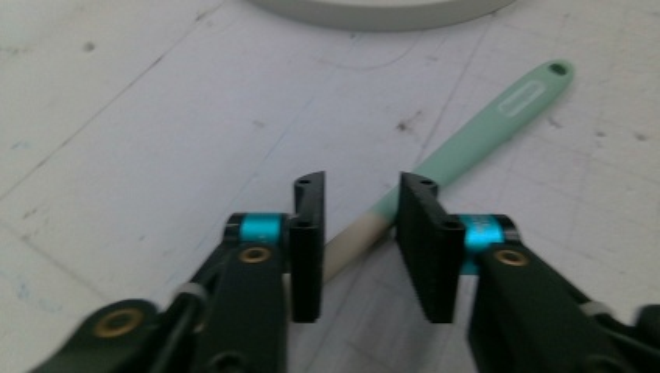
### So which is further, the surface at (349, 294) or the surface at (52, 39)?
the surface at (52, 39)

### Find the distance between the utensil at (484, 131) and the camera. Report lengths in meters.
0.112 m

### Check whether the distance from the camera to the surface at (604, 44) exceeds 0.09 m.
yes

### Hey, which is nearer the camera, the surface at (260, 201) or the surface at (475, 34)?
the surface at (260, 201)

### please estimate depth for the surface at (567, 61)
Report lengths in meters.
0.143 m

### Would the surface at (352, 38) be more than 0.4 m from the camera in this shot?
no

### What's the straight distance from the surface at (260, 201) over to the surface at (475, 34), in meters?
0.126 m

